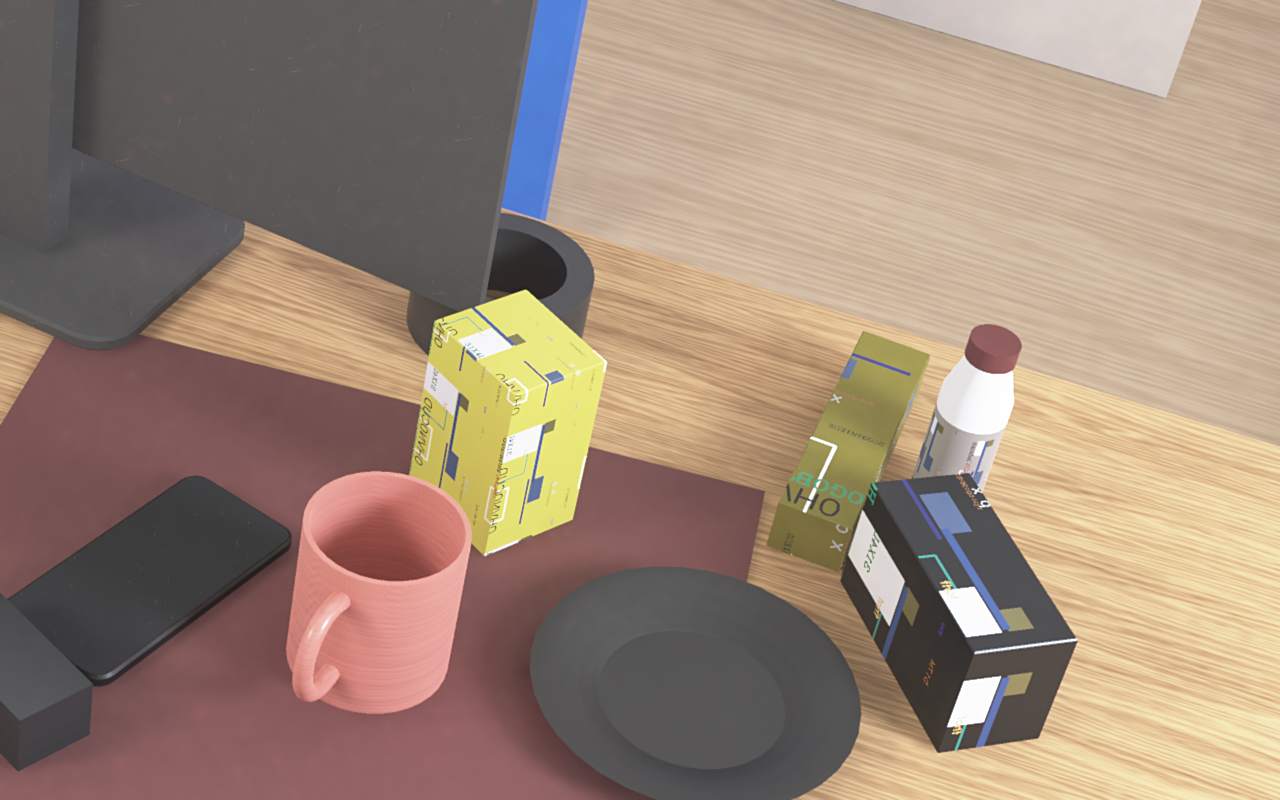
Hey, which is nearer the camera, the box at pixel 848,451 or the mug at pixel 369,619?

The mug

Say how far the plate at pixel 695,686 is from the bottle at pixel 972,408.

0.24 m

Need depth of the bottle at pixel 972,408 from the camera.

1.42 m

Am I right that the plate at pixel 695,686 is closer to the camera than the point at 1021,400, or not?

Yes

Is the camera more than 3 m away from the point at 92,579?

No

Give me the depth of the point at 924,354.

1.55 m

